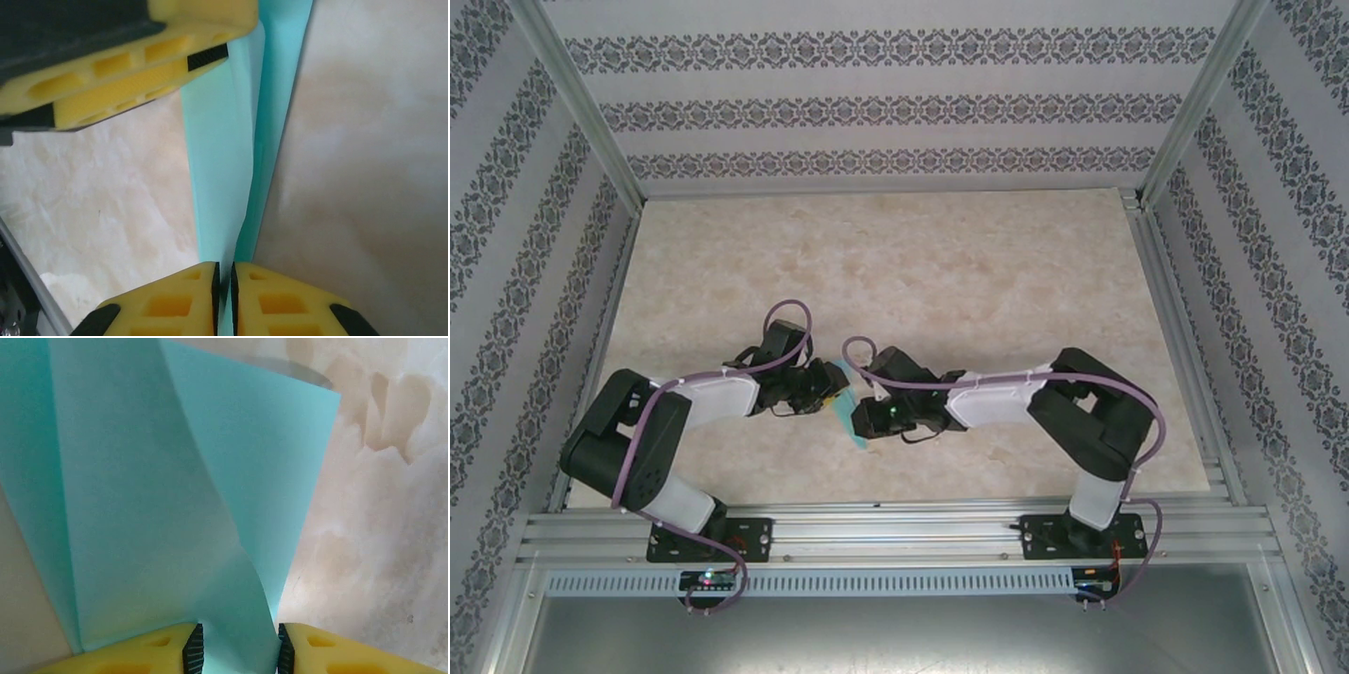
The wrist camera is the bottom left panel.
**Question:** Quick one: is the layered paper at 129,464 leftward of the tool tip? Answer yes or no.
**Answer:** Yes

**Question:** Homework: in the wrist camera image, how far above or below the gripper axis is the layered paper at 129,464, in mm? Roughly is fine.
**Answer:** up 50

